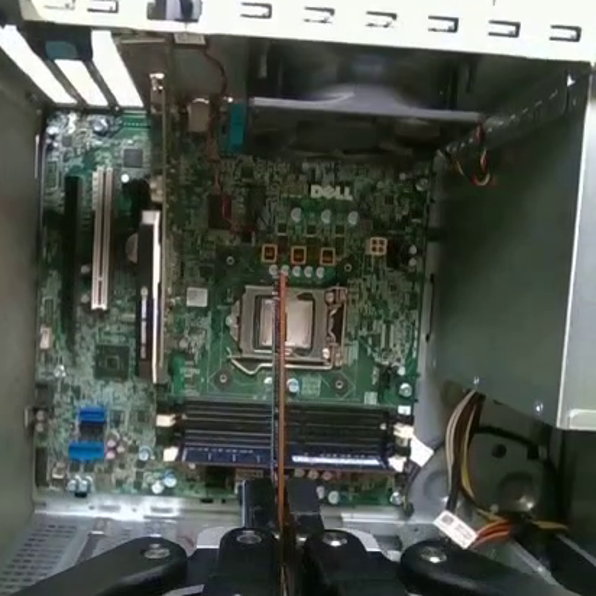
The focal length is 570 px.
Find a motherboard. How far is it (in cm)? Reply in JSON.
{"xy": [171, 235], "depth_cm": 30.7}
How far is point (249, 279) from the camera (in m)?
0.364
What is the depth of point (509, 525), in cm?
34.0
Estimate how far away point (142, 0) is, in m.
0.198
